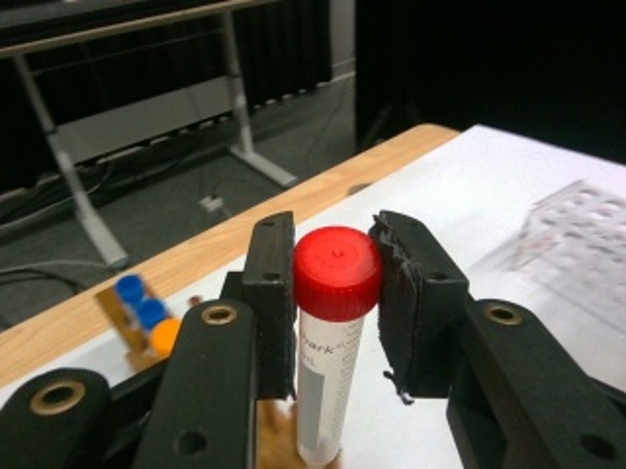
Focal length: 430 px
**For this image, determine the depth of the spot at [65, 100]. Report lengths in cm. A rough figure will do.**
171

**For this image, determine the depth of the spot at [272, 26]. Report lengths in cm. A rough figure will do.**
229

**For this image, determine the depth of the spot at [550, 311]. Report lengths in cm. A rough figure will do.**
38

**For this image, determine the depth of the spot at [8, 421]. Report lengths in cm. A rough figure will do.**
5

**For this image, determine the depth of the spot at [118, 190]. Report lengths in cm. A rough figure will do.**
184

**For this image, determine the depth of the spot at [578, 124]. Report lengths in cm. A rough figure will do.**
108

